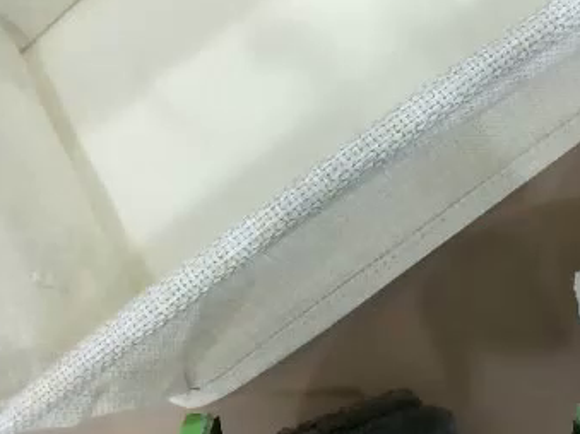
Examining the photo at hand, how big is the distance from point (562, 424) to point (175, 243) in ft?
0.570

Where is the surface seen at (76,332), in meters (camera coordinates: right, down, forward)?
(-0.071, 0.037, 0.195)

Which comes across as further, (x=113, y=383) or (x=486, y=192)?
(x=486, y=192)

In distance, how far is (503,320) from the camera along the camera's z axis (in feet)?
0.734

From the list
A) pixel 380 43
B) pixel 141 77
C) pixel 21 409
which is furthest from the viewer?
pixel 141 77

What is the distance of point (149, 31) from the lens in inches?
11.21

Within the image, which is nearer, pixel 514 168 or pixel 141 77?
pixel 514 168

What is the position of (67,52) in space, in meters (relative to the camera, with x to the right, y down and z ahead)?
(-0.115, -0.084, 0.297)

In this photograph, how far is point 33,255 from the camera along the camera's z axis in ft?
0.678

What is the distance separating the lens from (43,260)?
211 mm

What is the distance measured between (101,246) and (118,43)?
101 mm

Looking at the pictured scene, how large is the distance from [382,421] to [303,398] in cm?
7.3

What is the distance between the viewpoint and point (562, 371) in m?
0.214

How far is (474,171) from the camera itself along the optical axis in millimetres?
196

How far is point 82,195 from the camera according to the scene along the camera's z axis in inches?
10.68

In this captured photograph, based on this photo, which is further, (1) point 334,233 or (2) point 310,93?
(2) point 310,93

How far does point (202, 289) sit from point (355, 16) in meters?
0.173

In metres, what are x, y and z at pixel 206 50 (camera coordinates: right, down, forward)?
(-0.039, -0.075, 0.274)

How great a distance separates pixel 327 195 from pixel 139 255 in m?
0.166

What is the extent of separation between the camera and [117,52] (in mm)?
288

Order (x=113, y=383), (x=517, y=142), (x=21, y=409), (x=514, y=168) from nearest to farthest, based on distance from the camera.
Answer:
1. (x=21, y=409)
2. (x=113, y=383)
3. (x=517, y=142)
4. (x=514, y=168)

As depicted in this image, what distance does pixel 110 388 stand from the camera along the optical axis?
154 millimetres

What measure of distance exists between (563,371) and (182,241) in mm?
164
